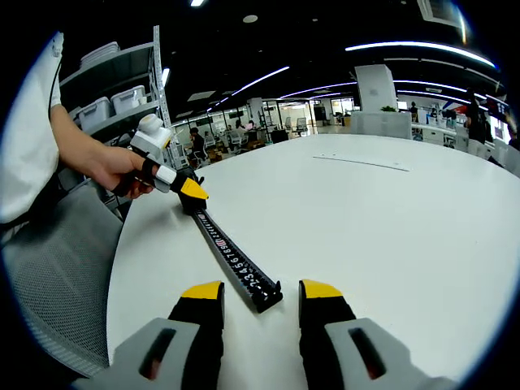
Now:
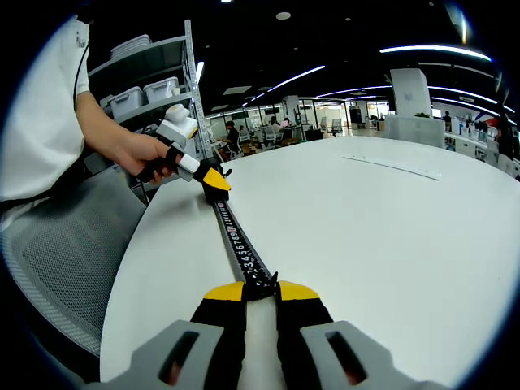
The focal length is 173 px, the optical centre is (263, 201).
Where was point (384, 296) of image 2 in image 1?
[376, 279]
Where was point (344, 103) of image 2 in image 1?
[308, 102]
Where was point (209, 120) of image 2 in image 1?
[174, 128]
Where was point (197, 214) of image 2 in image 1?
[177, 225]
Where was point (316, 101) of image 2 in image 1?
[280, 101]
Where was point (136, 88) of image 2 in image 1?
[104, 98]
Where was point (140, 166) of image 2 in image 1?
[116, 181]
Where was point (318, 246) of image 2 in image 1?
[305, 244]
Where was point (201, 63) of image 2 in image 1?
[167, 70]
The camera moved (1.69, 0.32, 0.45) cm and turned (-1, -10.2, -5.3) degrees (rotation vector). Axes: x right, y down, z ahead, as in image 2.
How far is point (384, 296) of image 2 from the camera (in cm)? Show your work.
Match in image 1: (376, 279)
Lens distortion: too large to triangulate
Estimated depth: about 9.1 cm
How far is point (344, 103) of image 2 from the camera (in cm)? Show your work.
Match in image 1: (308, 102)
Lens distortion: too large to triangulate
Estimated depth: about 503.5 cm
